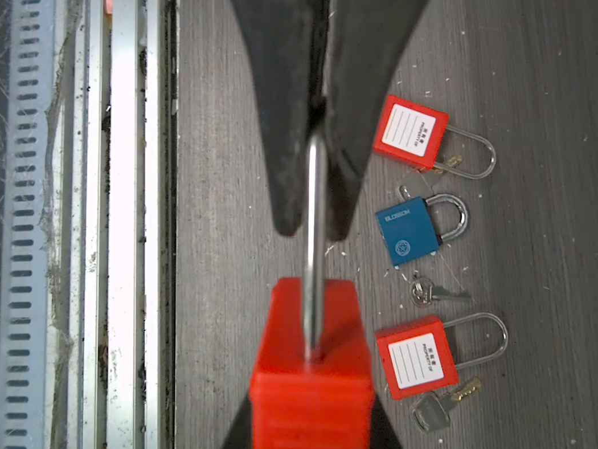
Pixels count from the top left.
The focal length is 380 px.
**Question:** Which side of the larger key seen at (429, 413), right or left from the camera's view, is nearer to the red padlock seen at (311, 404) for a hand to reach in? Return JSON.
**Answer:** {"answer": "left"}

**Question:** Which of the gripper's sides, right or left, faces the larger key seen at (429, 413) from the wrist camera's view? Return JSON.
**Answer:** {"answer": "right"}

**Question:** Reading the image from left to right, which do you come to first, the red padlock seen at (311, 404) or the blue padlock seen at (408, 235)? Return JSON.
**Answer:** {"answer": "the red padlock"}

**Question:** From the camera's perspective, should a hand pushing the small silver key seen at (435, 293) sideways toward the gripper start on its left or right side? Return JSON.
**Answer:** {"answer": "right"}

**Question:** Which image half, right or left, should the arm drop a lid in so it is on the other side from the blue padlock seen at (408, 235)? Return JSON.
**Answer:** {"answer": "left"}

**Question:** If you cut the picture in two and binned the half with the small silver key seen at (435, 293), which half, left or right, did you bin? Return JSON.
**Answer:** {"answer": "right"}

